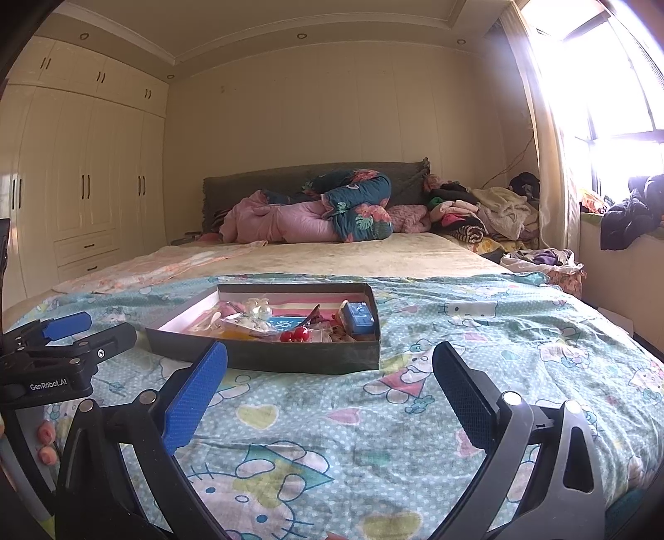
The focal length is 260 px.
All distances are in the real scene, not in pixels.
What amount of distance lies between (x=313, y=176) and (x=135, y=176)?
196.3cm

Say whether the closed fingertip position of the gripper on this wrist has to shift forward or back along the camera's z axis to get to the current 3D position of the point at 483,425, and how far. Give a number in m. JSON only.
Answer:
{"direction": "back", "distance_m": 0.071}

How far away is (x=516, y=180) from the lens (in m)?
1.637

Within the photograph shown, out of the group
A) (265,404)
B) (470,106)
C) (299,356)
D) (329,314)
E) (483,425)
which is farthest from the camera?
(470,106)

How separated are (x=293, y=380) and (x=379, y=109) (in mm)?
2555

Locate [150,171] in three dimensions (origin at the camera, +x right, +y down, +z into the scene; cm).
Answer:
(-207.4, -117.3, 224.5)

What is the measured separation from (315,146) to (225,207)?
1035mm

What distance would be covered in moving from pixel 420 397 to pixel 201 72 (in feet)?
11.838

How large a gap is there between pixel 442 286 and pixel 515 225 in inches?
52.78

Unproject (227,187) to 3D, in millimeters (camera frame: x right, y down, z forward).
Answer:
(-989, -823, 2223)

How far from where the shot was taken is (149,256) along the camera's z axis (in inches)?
51.10

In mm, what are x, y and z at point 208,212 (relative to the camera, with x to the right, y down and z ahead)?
(-1190, -590, 2257)

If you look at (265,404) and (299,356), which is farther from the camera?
(299,356)

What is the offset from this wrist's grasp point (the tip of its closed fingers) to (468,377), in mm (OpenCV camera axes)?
(48, 1, -54)

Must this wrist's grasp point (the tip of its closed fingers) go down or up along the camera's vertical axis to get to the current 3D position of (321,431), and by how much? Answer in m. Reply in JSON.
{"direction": "down", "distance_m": 0.091}

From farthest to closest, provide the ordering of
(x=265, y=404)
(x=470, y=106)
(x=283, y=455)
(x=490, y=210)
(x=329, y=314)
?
(x=470, y=106), (x=490, y=210), (x=329, y=314), (x=265, y=404), (x=283, y=455)

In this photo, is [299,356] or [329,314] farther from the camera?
[329,314]

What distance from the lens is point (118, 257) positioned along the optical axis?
1.895m

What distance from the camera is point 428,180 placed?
1950 millimetres

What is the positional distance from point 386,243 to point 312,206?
49.2 centimetres

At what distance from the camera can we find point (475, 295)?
0.452m

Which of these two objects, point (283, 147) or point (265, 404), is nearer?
point (265, 404)

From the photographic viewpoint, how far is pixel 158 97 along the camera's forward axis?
80.22 inches

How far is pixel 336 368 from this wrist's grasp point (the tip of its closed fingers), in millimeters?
135

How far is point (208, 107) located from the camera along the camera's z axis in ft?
7.280

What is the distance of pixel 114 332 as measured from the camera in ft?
0.394

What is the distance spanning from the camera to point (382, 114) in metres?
2.089
